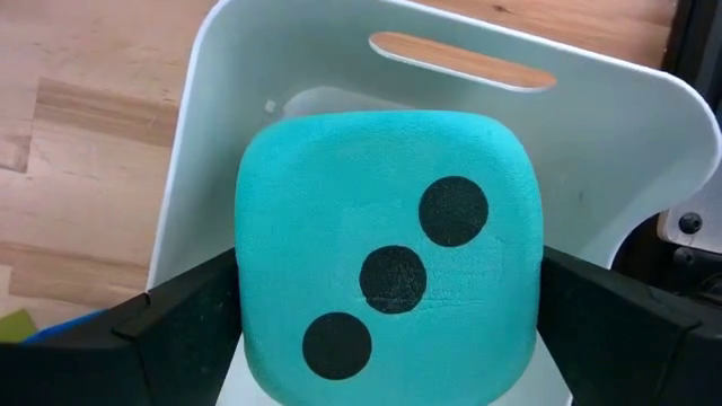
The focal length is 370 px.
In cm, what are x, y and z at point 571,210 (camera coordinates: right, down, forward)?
(8.9, 0.4, 15.3)

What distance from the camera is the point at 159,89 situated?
0.167m

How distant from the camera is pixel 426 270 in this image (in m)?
0.088

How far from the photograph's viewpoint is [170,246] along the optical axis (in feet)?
0.319

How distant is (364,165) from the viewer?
0.087 metres

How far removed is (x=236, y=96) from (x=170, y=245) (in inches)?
2.12

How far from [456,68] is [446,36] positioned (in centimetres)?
9.0

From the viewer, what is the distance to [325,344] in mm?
88

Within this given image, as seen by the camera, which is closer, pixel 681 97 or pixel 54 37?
pixel 681 97

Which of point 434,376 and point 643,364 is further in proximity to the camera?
point 434,376

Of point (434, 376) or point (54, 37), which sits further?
point (54, 37)

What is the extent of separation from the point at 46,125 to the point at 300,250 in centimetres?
15.7

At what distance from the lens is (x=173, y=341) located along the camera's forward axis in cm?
6.7

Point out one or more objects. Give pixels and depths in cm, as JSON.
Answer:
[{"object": "teal die", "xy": [388, 248], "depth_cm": 8.8}]

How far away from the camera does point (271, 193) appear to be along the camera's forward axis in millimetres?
87

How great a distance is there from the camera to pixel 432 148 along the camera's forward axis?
8.7cm

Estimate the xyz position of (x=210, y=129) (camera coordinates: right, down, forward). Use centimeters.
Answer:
(-4.3, -2.1, 10.7)

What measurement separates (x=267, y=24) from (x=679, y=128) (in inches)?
4.52
